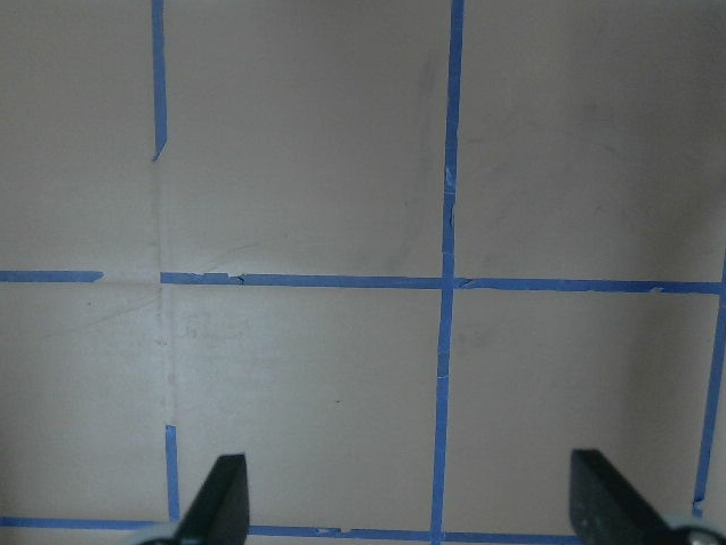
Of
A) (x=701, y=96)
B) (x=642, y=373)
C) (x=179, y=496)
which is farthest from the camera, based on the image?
(x=179, y=496)

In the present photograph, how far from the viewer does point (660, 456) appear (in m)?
0.475

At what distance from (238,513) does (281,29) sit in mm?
391

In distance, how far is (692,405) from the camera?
46.7 centimetres

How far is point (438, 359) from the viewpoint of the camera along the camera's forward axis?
468mm

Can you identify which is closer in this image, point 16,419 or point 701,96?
point 701,96

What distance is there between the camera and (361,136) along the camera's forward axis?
0.440 m

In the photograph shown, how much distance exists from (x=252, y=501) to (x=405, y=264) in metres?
0.263

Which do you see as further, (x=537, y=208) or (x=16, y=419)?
(x=16, y=419)

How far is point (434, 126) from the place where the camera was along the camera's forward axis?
1.432ft

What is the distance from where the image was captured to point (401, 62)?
42.9 centimetres

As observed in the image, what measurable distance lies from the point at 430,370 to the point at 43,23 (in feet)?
1.429

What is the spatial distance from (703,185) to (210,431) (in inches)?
18.76

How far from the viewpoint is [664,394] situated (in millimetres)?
466

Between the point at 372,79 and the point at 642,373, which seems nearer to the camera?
the point at 372,79

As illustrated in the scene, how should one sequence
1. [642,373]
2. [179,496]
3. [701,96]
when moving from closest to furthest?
[701,96]
[642,373]
[179,496]

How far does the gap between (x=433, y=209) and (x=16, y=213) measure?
0.360 m

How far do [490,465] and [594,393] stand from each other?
113 millimetres

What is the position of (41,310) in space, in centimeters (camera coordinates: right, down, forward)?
(-28.6, 3.4, 47.3)

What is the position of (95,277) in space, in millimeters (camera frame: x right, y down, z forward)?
(-234, 4, 466)

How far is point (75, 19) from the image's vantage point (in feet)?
1.418

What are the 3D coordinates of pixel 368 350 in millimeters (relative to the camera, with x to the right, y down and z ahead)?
(5, 69, 469)

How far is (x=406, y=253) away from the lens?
454 millimetres
